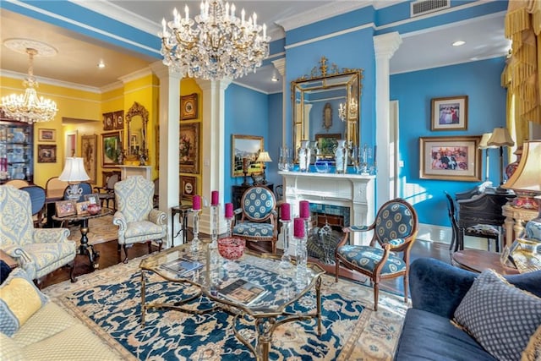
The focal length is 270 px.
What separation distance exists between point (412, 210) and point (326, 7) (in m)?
2.80

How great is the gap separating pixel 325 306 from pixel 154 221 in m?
2.74

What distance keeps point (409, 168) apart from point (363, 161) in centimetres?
205

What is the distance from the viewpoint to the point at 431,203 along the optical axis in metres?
4.68

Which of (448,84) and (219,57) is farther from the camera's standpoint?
(448,84)

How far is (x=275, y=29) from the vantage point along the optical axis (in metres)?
4.08

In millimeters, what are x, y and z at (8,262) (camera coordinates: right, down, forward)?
(-2305, 722, 2340)

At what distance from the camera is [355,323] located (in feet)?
7.27

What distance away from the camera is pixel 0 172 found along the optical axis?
20.1 ft

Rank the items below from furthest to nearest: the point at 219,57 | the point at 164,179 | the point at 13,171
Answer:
the point at 13,171 > the point at 164,179 > the point at 219,57

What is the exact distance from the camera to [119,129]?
668 cm

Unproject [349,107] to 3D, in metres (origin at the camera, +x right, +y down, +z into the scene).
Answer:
(1.05, -0.96, 3.52)

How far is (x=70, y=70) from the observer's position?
5.81m

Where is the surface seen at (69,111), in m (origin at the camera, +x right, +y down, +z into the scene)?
(-5.22, -1.80, 6.90)

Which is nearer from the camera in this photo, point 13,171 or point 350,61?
point 350,61

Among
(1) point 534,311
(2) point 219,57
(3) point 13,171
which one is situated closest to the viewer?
(1) point 534,311

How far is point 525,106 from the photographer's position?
2.22m

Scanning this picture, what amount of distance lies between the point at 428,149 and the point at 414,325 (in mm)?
3998

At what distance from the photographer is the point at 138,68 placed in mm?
5562

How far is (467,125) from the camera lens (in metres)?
4.40

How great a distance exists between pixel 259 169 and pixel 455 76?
419cm

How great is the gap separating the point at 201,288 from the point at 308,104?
9.63ft
